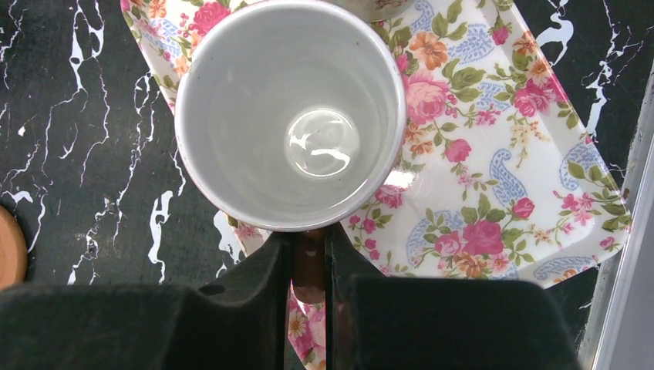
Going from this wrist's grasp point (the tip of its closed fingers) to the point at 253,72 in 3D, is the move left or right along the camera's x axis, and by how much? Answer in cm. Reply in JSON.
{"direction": "left", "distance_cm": 2.2}

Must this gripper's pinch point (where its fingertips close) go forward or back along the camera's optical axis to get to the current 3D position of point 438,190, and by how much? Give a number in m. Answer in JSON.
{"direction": "forward", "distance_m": 0.061}

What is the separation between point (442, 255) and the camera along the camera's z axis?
211mm

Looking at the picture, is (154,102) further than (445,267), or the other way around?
(154,102)

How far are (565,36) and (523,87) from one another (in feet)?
0.138

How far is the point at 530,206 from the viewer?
206 millimetres

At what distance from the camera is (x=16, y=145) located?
24.3 centimetres

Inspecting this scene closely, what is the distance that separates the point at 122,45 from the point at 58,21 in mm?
53

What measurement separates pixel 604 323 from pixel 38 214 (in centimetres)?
39.7

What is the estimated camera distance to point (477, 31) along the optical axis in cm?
20.7

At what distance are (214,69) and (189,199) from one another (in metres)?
0.131

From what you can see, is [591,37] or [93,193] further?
[93,193]

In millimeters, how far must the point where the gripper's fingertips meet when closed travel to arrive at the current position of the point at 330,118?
52

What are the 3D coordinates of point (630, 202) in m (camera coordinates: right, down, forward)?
(0.200, 0.009, 0.218)

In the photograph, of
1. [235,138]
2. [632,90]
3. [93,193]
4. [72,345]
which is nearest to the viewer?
[72,345]

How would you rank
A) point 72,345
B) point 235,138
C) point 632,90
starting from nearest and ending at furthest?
point 72,345, point 235,138, point 632,90

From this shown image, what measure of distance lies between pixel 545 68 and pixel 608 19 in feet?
0.194

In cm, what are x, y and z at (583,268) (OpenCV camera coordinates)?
(14.6, 4.6, 18.9)

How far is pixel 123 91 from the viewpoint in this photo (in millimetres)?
235

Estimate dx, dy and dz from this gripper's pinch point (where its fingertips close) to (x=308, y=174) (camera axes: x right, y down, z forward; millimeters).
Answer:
(-1, -24, 8)

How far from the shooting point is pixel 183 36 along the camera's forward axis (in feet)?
0.744

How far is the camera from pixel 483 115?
20.7 centimetres

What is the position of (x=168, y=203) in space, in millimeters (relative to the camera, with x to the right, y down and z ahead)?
(-111, 11, 232)

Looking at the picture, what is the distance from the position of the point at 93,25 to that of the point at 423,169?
0.825ft

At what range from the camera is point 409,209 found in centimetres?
21.2

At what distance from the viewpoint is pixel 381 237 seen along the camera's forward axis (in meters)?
0.214

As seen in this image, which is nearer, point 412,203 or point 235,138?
point 235,138
